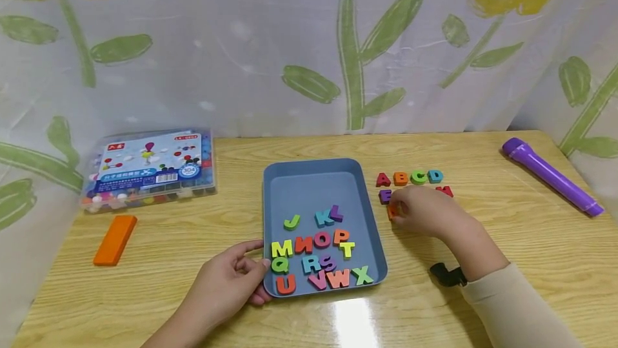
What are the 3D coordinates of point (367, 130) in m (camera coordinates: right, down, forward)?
(0.136, -0.112, 0.722)

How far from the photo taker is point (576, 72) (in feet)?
1.974

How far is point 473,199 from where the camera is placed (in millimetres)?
594

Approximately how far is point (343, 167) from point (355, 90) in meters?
0.171

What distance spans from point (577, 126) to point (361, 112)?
1.604ft

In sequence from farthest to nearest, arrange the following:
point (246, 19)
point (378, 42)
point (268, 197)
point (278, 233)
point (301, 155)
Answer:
point (301, 155), point (268, 197), point (278, 233), point (378, 42), point (246, 19)

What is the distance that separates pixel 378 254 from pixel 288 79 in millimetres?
370

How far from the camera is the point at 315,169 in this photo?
2.080 feet

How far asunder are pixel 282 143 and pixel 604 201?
27.17 inches

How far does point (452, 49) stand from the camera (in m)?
0.522

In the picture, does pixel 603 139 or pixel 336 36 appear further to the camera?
pixel 603 139

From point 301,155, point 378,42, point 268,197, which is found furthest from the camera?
point 301,155

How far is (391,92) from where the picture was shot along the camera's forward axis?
612 mm

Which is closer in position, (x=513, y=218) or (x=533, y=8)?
(x=533, y=8)

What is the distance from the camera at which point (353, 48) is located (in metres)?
0.496

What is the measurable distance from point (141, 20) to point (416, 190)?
0.489m

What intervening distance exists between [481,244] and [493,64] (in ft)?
1.255

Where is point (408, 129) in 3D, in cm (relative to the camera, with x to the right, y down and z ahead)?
(23.5, -11.7, 71.4)

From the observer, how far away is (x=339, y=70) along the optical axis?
53.2cm

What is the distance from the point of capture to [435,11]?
0.477 metres

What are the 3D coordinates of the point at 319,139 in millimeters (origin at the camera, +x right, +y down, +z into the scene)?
(26, -89, 721)

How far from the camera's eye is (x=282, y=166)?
2.105ft
